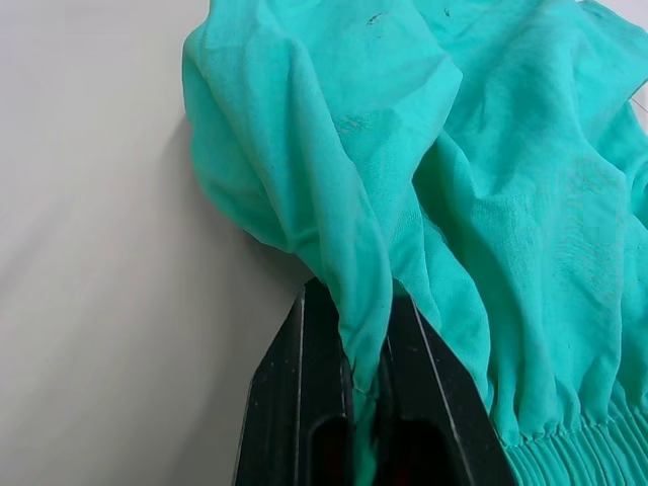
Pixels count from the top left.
What's the depth to the spot at pixel <530, 277>? Measure in centimetres. Format: JSON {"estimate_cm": 10.3}
Camera distance of the spot at pixel <578, 457>? Measure in centimetres. Format: JSON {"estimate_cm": 9.4}
Let me know the depth of the spot at pixel <160, 443>. Measure in centimetres. Format: JSON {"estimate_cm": 10.8}
Distance between the spot at pixel <623, 238> and the spot at pixel <275, 183> please
Measure in centimetres. Format: JSON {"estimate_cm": 10.9}
I want the depth gap: how far behind the spot at pixel <375, 127> is the spot at pixel <623, 238>? Measure in centimetres. Format: JSON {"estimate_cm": 3.1}
Which is more close to camera, the spot at pixel <275, 183> or the spot at pixel <439, 83>? Format: JSON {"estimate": "spot at pixel <275, 183>"}
Now find how far the spot at pixel <530, 277> is from the spot at pixel <375, 127>. Measure in centimetres. Format: JSON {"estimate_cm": 5.7}
